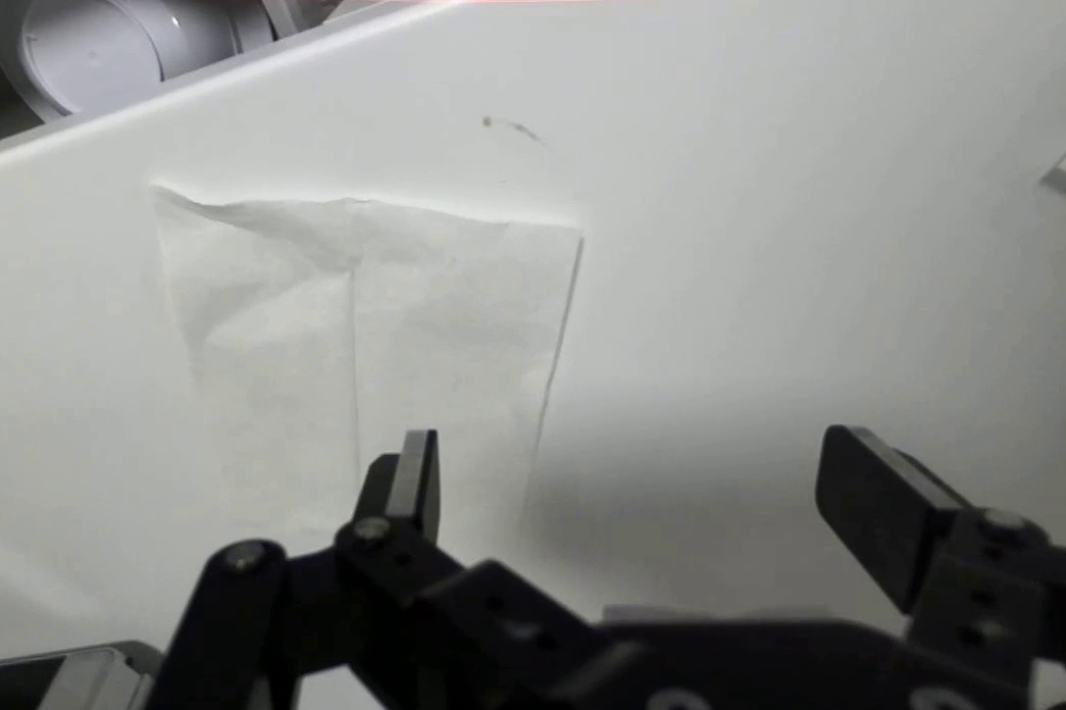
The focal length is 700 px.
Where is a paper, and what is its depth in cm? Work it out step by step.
Pixel: (368, 312)
Opposite edges: (191, 367), (546, 388)
Apparent size = sqrt((546 - 191)^2 + (388 - 367)^2) = 356 px
Real size: about 15.3 cm
Depth = focal length * real size / apparent size = 700 * 15.3 / 356 = 30.1 cm
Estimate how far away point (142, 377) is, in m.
0.30
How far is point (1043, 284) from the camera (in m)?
0.27
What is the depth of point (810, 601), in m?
0.40
